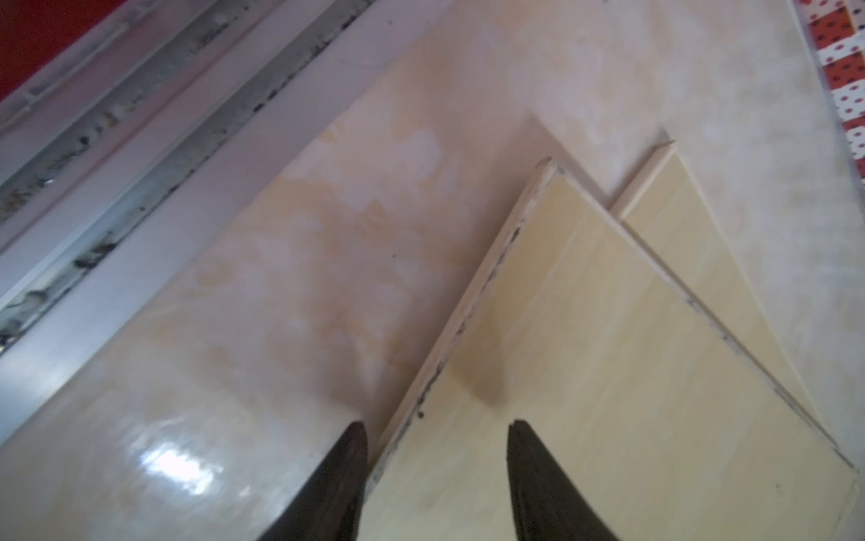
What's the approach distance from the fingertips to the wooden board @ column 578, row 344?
3.4 centimeters
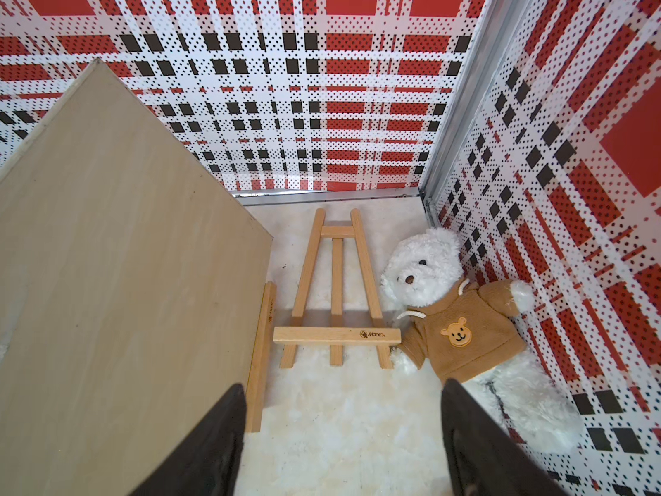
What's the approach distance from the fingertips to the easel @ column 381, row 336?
25.5 centimeters
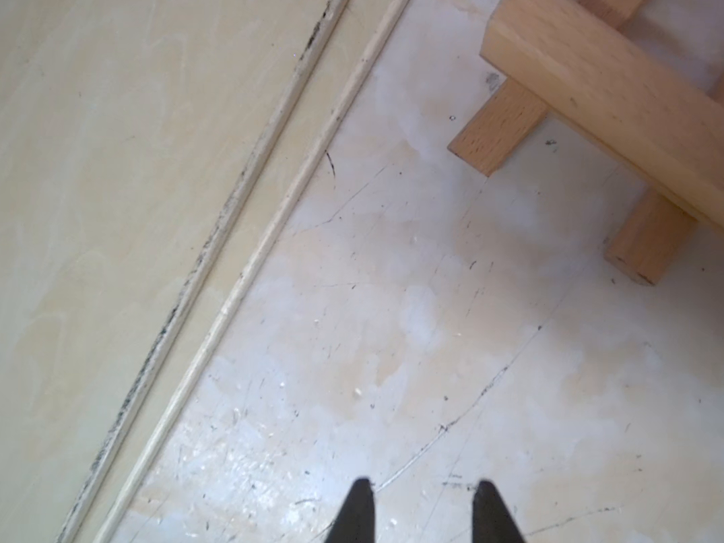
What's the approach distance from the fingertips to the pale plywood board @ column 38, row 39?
12.7 centimeters
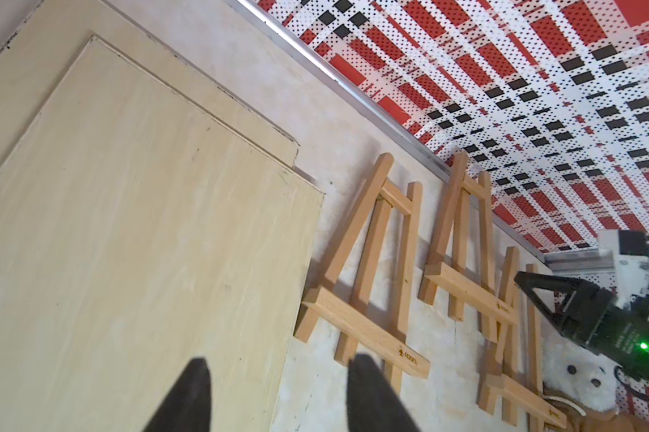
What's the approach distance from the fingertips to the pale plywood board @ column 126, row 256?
19.8 centimeters
